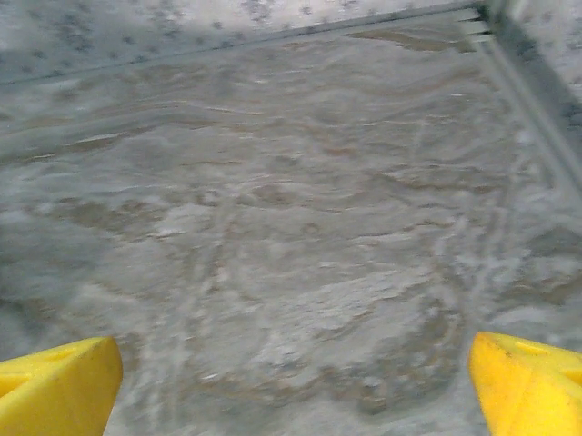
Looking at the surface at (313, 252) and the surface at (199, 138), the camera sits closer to the surface at (313, 252).
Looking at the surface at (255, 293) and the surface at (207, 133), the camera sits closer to the surface at (255, 293).
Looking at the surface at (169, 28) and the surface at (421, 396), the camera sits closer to the surface at (421, 396).
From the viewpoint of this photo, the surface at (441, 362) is 25.9 cm away.
